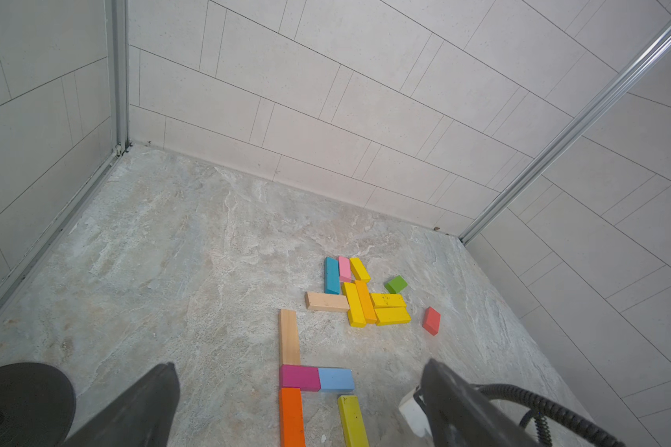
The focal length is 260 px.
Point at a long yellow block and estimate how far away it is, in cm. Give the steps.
Location: (355, 313)
Endpoints: (348, 283), (359, 327)
Apparent size = √((359 − 348)² + (327 − 283)²) = 45 px
Actual size ≈ 8.5 cm
Depth = focal length × actual size / apparent size = 260 × 8.5 / 45 = 49.1 cm
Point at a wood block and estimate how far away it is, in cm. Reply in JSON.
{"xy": [287, 318], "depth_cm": 43.7}
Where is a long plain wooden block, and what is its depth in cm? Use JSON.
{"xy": [321, 302], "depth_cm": 48.7}
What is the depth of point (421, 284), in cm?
66.6
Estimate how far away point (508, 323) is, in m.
0.695
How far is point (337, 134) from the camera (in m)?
0.708
